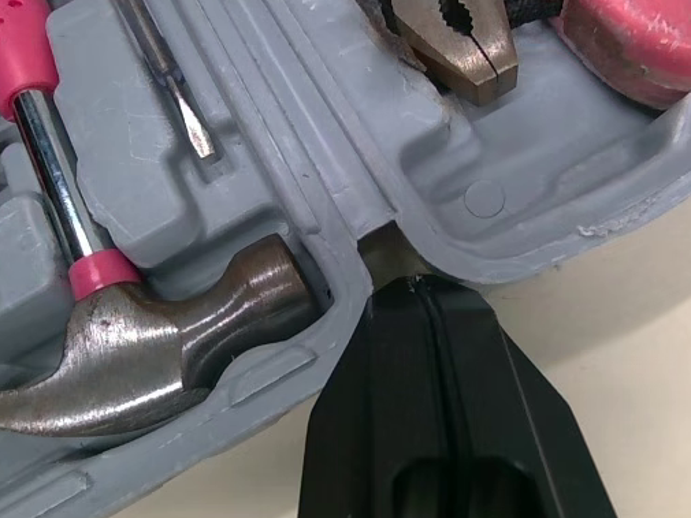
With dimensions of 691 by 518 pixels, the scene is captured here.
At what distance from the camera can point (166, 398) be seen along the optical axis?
96mm

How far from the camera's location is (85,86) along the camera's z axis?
116 mm

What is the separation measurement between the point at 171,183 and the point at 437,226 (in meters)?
0.05

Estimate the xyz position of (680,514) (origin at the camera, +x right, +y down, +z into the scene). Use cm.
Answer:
(5.8, 4.4, 9.2)

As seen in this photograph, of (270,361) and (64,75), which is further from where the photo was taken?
(64,75)

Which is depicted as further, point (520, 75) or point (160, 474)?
point (520, 75)

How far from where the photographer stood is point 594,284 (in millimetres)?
103

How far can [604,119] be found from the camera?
4.12 inches

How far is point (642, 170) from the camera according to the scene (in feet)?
0.30

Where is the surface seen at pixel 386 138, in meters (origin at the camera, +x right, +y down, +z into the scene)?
(0.008, -0.023, 0.103)

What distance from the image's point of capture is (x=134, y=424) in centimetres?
9.7

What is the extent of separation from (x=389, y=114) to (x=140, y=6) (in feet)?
0.22

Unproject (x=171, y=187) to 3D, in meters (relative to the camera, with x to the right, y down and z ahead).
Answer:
(-0.034, -0.014, 0.107)

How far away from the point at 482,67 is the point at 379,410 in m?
0.07

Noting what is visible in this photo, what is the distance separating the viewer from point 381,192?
0.326ft

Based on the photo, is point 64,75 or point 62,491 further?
point 64,75

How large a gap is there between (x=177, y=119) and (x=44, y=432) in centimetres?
6.5

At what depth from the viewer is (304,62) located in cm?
10.9

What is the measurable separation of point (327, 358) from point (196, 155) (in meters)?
0.05

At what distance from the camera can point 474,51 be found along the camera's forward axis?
0.337ft
